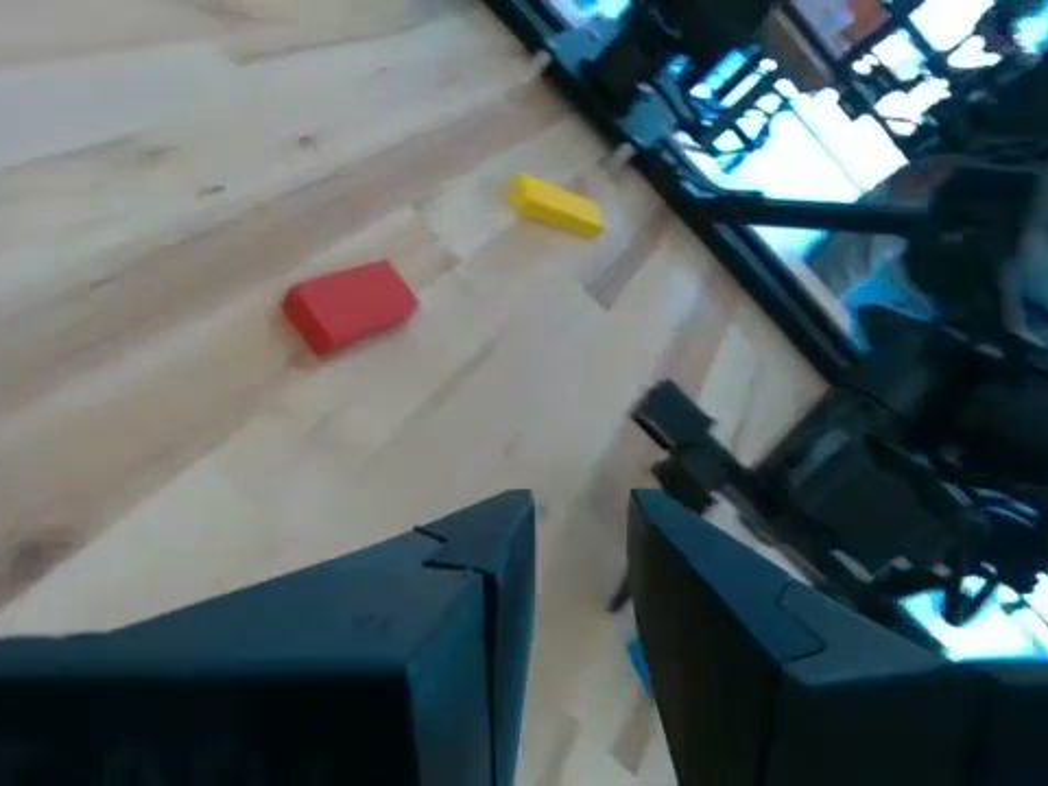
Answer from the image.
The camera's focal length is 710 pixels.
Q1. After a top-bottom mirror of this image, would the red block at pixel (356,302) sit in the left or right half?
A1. left

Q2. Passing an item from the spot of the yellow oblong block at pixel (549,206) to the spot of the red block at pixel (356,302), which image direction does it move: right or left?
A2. left

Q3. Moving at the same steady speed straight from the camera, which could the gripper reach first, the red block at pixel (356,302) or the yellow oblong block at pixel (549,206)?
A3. the red block

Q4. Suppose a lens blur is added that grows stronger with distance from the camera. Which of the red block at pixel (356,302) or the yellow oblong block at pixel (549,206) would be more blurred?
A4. the yellow oblong block

